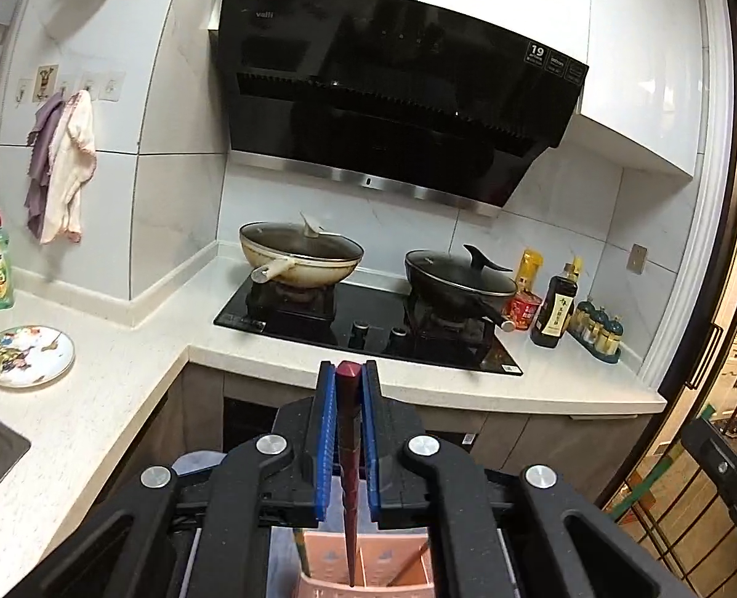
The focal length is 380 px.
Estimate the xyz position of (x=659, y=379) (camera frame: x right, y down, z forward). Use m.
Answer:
(0.928, 0.275, 0.924)

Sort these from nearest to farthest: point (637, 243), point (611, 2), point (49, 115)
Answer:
point (49, 115)
point (611, 2)
point (637, 243)

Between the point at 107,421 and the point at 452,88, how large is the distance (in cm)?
95.2

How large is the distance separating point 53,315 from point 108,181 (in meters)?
0.323

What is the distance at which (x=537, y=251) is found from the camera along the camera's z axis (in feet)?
4.272

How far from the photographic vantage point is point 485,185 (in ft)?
3.607

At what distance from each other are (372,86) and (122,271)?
2.264ft

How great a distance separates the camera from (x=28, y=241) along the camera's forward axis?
1.981 feet

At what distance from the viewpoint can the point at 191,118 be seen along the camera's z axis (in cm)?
75.4

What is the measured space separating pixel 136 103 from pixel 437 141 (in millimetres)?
786

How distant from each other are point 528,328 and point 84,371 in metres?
1.255

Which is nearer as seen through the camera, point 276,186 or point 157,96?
point 157,96

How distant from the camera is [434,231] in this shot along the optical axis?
1253 mm

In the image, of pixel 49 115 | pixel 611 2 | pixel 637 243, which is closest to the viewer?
pixel 49 115

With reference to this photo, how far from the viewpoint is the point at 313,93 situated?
868mm

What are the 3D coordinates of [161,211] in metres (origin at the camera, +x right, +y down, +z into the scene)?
(-0.463, -0.191, 0.741)

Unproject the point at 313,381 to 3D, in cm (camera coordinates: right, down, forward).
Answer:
(-10.8, 16.5, 73.9)

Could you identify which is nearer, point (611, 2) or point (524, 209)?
point (611, 2)

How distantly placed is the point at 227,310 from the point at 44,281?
46.7 cm

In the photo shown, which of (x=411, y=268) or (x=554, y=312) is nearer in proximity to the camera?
(x=411, y=268)

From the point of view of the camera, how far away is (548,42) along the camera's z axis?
2.246ft

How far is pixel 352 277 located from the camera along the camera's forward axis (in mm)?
1254

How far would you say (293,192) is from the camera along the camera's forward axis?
1.179 metres
